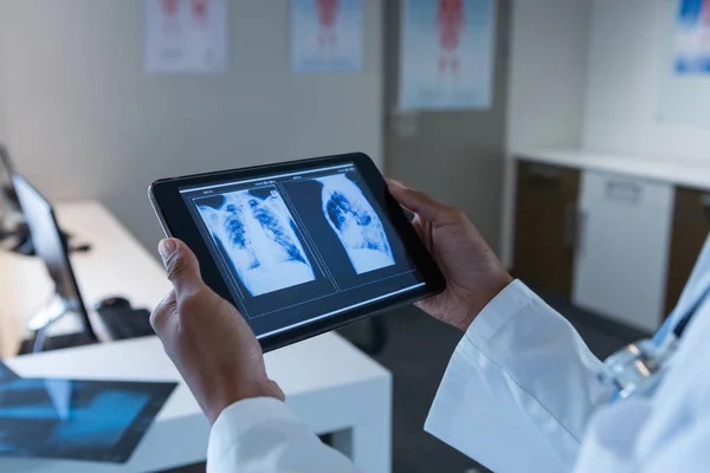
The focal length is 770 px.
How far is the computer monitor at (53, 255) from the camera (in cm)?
161.3
